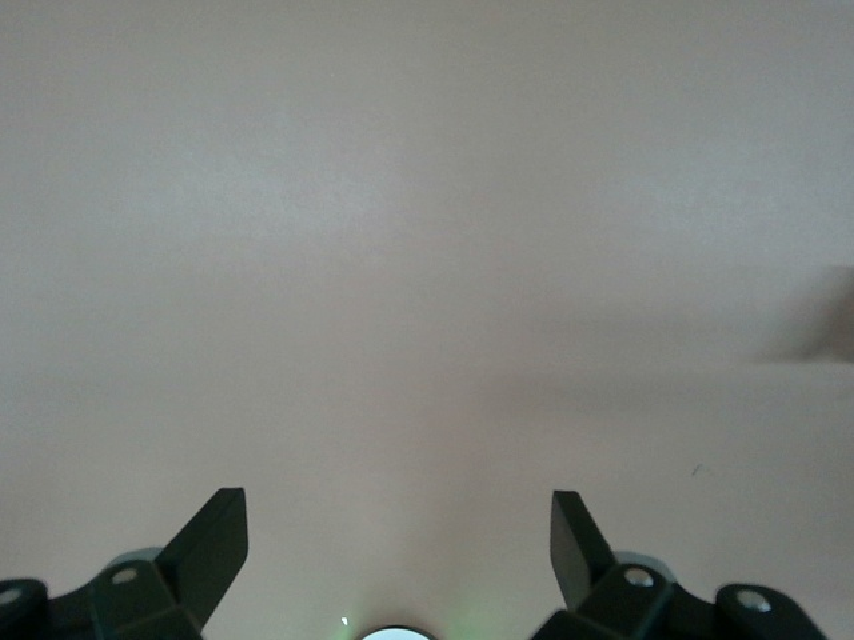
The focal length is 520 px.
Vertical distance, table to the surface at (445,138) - 0 millimetres.
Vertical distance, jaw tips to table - 486 millimetres.
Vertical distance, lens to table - 639 millimetres.
